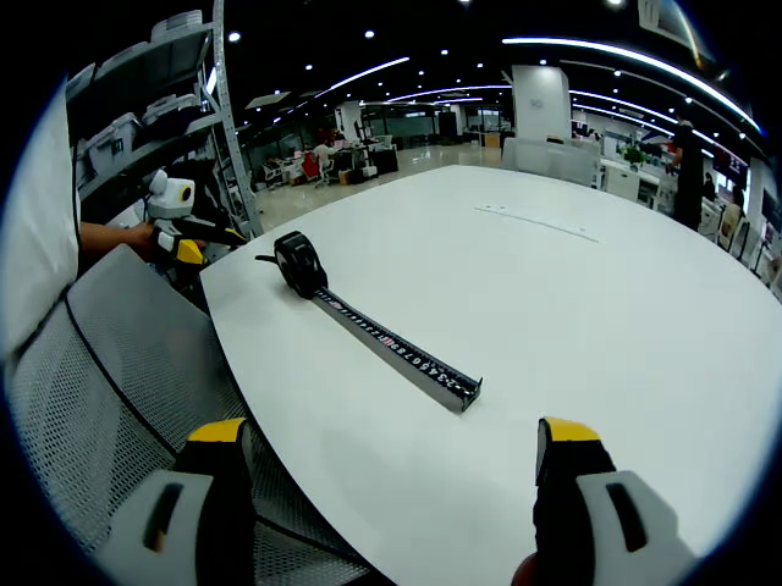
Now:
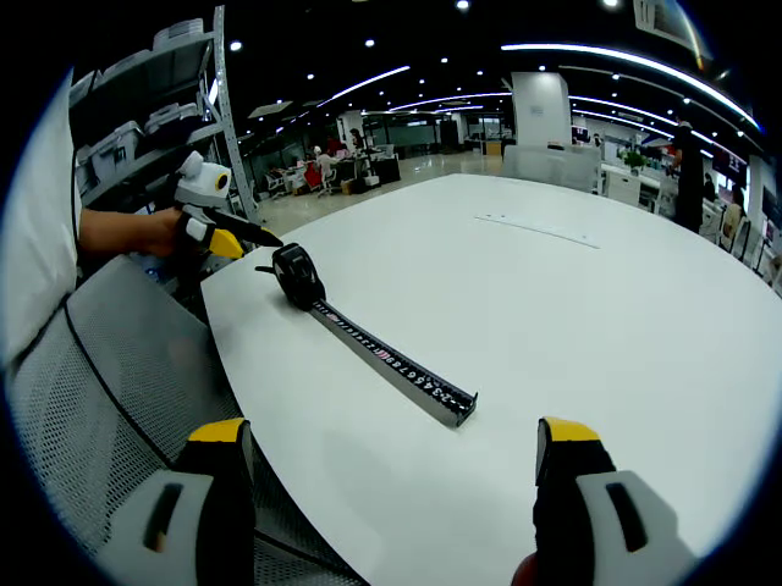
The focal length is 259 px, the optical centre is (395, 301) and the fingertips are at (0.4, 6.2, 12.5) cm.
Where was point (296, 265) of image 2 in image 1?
[298, 253]
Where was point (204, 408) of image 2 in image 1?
[206, 398]
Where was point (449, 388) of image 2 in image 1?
[453, 374]
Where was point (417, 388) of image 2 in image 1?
[422, 374]
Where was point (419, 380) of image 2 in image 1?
[424, 366]
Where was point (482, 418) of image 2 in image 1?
[486, 403]
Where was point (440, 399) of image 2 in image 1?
[445, 385]
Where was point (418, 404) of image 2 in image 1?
[423, 390]
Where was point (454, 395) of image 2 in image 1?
[459, 381]
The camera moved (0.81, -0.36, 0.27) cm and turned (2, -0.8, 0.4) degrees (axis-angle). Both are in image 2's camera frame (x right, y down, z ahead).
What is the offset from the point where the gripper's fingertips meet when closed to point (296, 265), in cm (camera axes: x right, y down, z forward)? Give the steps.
In image 1: (298, 253)
Lens distortion: small
Corrected for the turn = (298, 253) rotated by (-2, 0.8, -0.4) degrees = (302, 263)
Shift in x = 302 − 296 = 6 px, too small to triangulate
Estimated depth ≈ 32.8 cm
Right of the camera ≈ -13.4 cm
Down from the camera ≈ -4.9 cm
From the fingertips = (right, down, depth) − fingertips = (-13.4, -4.9, 32.8) − (0.4, 6.2, 12.5) = (-13.8, -11.1, 20.3) cm
Would the fingertips close on that exact spot? no
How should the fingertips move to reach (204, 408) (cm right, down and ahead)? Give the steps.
In image 1: (206, 398)
Lens distortion: too large to triangulate
Estimated depth ≈ 20.4 cm
Right of the camera ≈ -20.5 cm
Down from the camera ≈ 11.5 cm
From the fingertips = (right, down, depth) − fingertips = (-20.5, 11.5, 20.4) − (0.4, 6.2, 12.5) = (-20.9, 5.3, 7.9) cm
Would the fingertips close on that exact spot? no
